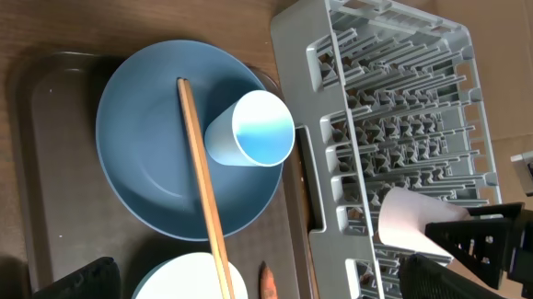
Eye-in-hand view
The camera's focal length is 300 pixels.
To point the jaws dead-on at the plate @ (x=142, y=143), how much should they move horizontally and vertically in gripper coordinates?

left by 11.9 cm, then down by 4.2 cm

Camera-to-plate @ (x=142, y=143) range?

around 30.7 cm

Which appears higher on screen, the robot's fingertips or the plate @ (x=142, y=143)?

the plate @ (x=142, y=143)

